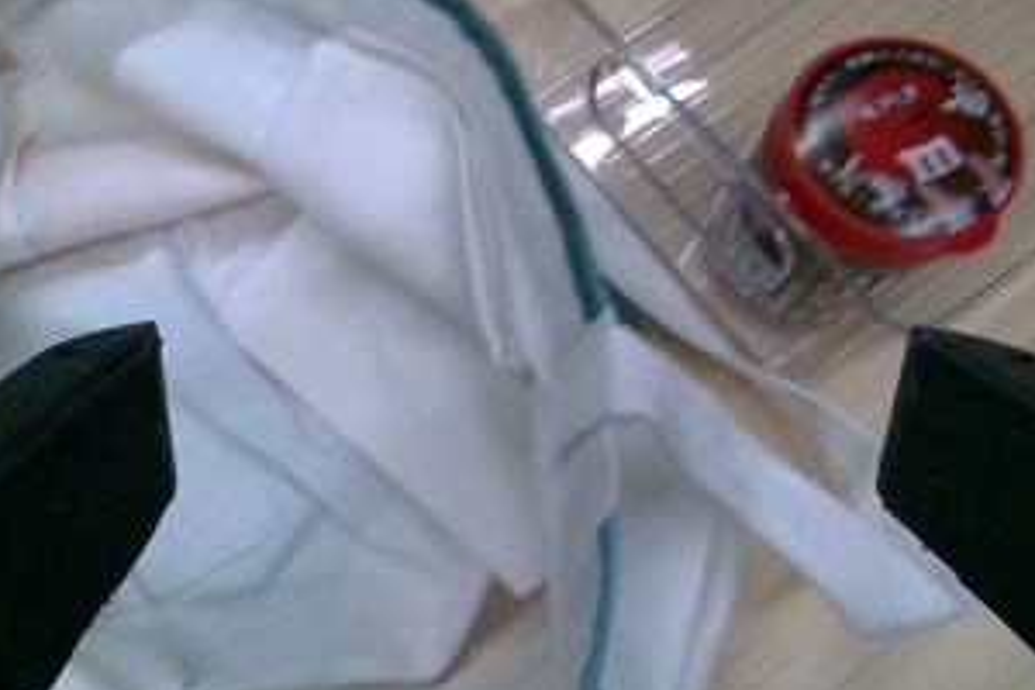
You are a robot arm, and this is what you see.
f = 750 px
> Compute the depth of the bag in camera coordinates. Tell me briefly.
Around 260 mm.
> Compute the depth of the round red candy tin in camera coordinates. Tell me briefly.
Around 197 mm.
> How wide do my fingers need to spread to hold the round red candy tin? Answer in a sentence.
That'd be about 67 mm.
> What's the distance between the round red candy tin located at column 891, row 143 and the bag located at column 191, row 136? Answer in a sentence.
It comes to 219 mm.
